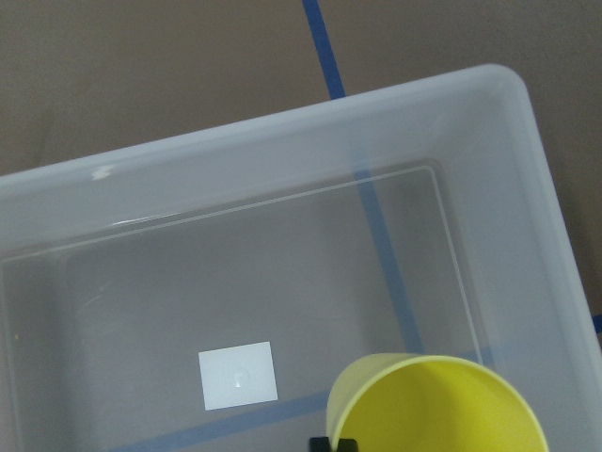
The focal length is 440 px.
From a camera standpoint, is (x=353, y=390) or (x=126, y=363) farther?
(x=126, y=363)

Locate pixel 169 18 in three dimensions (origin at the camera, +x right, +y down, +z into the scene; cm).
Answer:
(-9.1, -14.5, 30.1)

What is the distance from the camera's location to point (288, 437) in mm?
263

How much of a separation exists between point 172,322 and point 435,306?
0.164 metres

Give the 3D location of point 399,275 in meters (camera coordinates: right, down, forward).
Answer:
(0.060, 0.029, 0.269)

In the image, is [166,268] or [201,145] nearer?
[201,145]

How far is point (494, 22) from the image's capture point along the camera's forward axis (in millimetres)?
284

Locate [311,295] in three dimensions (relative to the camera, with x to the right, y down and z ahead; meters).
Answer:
(0.006, 0.041, 0.272)

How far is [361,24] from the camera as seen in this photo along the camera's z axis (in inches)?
11.44

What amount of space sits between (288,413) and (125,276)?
0.439 ft

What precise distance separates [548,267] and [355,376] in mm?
101

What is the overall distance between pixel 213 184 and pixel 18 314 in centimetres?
16.0

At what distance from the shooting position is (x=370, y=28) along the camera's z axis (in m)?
0.290

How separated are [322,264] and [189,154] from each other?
4.51 inches

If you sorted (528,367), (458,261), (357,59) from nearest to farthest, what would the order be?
1. (528,367)
2. (458,261)
3. (357,59)

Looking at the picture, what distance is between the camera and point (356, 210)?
276 millimetres

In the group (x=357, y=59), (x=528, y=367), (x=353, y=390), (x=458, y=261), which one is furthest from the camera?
(x=357, y=59)

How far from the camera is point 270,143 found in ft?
0.668

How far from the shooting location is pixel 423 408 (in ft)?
0.738

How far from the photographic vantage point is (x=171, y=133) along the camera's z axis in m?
0.291

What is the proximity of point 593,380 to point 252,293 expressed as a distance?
0.589ft

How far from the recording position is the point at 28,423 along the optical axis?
0.273 meters

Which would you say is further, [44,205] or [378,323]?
[378,323]
